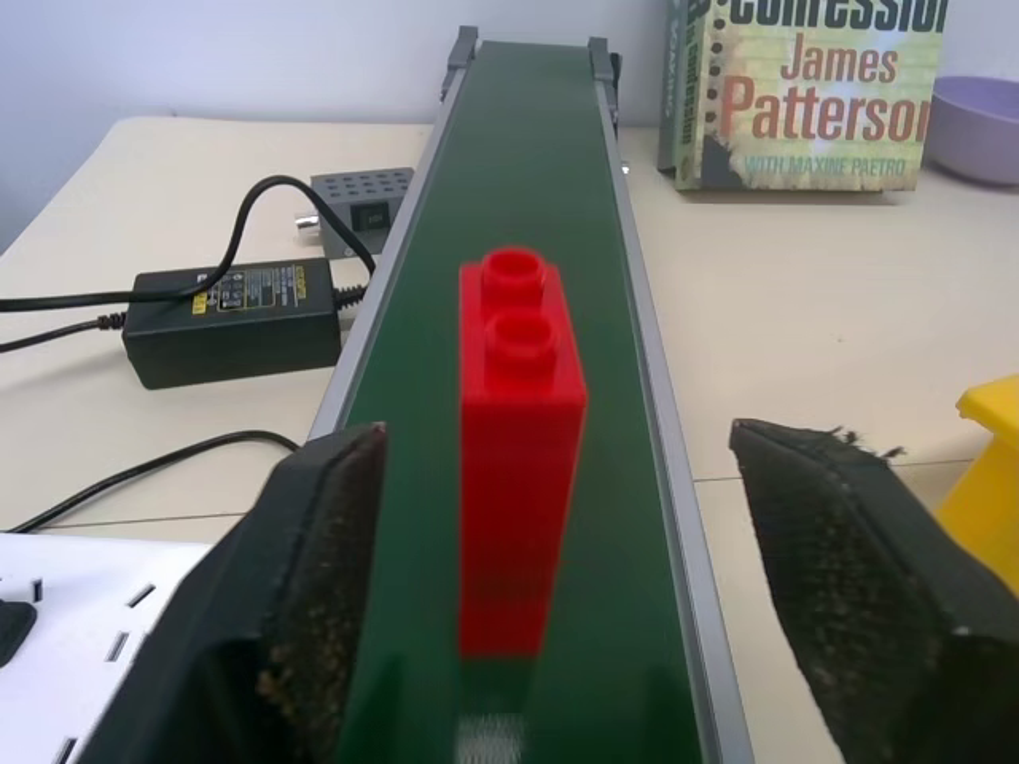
How wide does the hand have to open to take the block @ (519,444)? Reply in plain English.
Approximately 1.6 cm.
